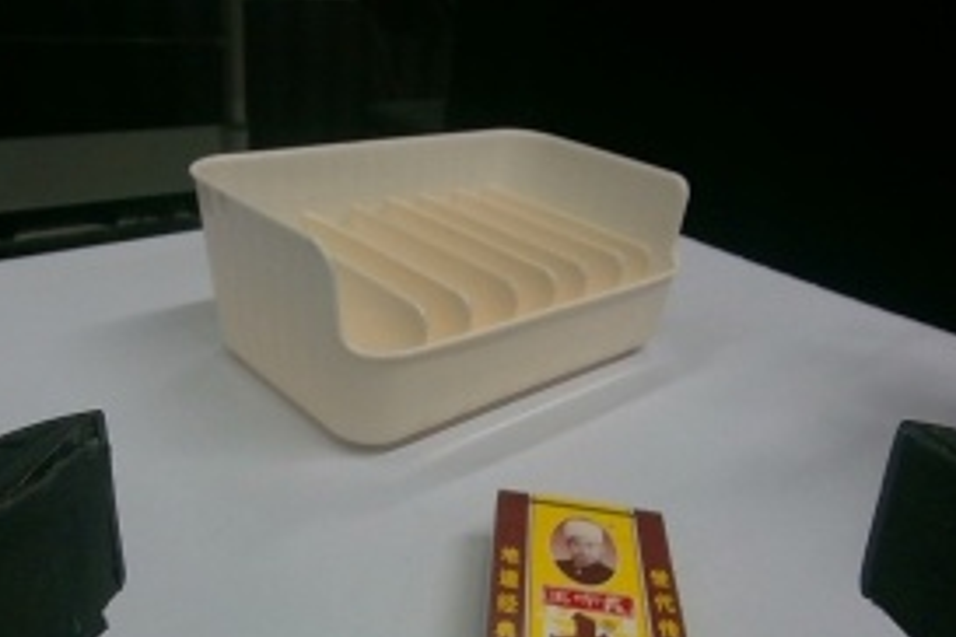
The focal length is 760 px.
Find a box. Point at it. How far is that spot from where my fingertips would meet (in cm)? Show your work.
Where the fingertips would meet: at (485, 467), depth ~ 11.4 cm
Box: at (442, 267), depth ~ 36.4 cm
Ahead = object depth - fingertip depth = 36.4 - 11.4 = 25.0 cm
Right of the fingertips ~ 0.1 cm
Down from the fingertips ~ -7.9 cm
Distance = sqrt(ahead**2 + right**2 + down**2) = sqrt(25.0**2 + 0.1**2 + (-7.9)**2) = 26.2 cm
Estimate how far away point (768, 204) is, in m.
0.908
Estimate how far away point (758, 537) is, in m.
0.300
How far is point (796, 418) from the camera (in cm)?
38.4
